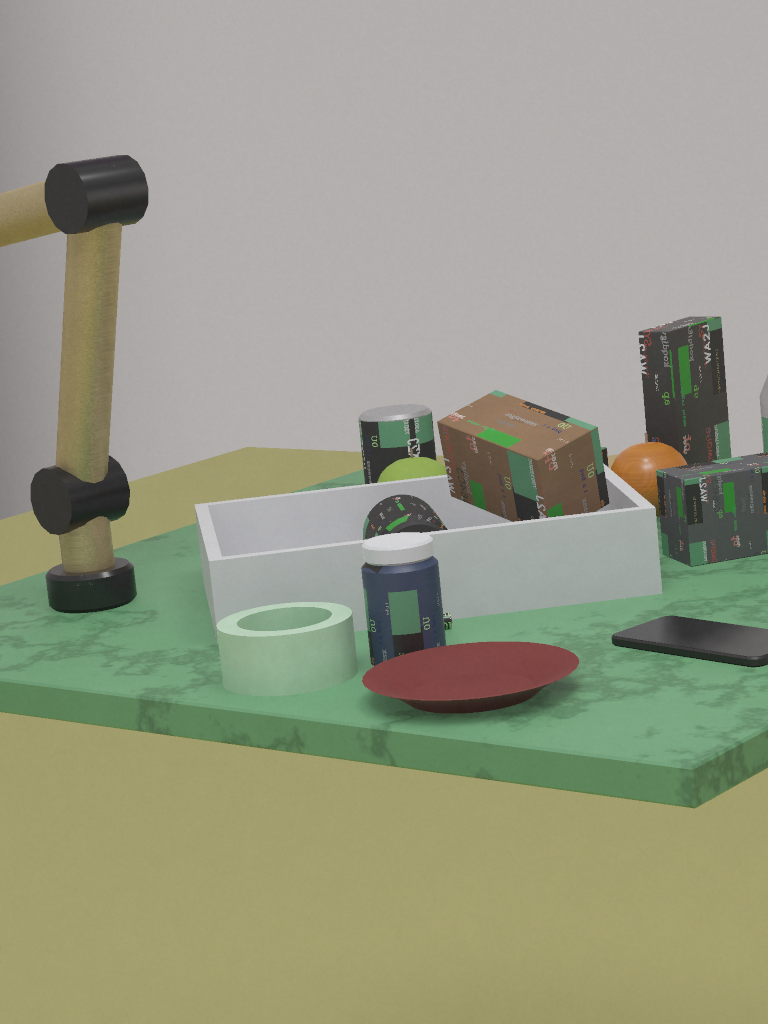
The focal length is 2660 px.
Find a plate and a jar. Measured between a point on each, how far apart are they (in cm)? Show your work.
Plate: at (471, 675), depth ≈ 205.1 cm
Jar: at (402, 595), depth ≈ 207.1 cm
Difference in the image plane ≈ 8.1 cm
Depth difference = 207.1 − 205.1 = 2.0 cm
Distance = √(difference in the image plane² + depth difference²) = √(8.1² + 2.0²) = 8.3 cm
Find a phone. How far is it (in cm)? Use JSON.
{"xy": [698, 640], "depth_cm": 207.1}
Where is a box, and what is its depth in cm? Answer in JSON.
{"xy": [686, 387], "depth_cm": 261.6}
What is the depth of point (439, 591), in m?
2.093
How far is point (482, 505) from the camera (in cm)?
235.0
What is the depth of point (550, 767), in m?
1.858
